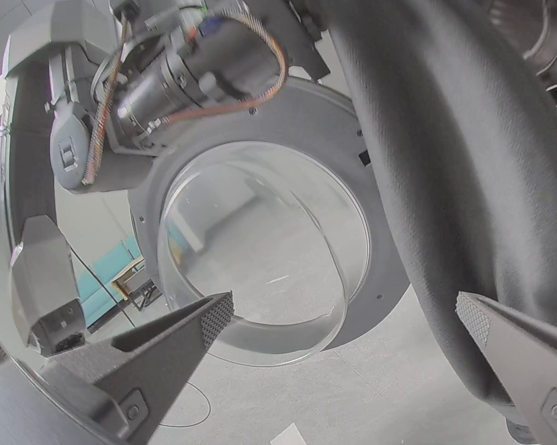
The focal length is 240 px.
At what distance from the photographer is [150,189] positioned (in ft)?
1.098

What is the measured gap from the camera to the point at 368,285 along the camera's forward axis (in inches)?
12.99

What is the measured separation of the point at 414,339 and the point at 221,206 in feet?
1.845

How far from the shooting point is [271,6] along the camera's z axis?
7.8cm

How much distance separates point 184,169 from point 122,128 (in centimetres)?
16.2

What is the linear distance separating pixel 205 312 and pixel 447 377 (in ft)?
1.873

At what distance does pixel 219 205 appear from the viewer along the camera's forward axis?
0.316 meters

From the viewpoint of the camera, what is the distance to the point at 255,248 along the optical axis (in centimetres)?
34.1

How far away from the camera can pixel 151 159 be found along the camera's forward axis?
19.2 cm

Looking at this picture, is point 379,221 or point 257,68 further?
point 379,221

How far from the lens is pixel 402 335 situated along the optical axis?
565mm

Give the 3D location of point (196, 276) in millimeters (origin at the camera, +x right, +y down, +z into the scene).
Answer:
(-128, 85, 380)

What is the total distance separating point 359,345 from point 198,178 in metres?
0.616

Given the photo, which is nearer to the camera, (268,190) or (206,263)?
(268,190)

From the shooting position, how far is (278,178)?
0.965 feet

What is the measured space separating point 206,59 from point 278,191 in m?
0.197

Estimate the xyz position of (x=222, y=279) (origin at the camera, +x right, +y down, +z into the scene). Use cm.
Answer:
(-8.6, 8.7, 37.6)

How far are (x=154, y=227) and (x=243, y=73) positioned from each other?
303 millimetres

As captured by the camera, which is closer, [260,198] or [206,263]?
[260,198]

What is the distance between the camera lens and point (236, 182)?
0.301 m

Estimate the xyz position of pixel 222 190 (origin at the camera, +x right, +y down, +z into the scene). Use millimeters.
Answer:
(-72, -38, 307)

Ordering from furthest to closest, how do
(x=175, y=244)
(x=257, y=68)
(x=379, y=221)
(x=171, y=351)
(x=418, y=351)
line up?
(x=418, y=351) > (x=175, y=244) > (x=379, y=221) > (x=257, y=68) > (x=171, y=351)

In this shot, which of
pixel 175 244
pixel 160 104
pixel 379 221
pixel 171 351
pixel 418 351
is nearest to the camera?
pixel 171 351
